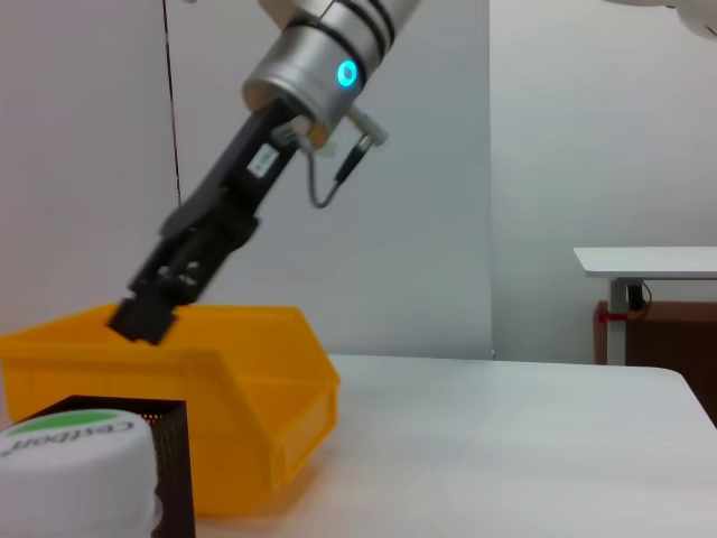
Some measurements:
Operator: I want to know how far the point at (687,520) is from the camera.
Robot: About 0.439 m from the camera.
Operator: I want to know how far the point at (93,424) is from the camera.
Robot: About 0.144 m from the camera.
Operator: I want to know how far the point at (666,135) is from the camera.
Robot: About 2.351 m from the camera.
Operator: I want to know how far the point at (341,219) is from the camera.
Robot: About 0.864 m from the camera.
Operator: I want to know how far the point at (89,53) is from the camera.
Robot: About 0.733 m from the camera.
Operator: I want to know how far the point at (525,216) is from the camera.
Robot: About 2.496 m from the camera.
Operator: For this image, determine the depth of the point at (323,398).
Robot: It's roughly 0.522 m from the lens.
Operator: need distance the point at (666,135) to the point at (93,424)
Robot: Around 2.529 m, point to point.
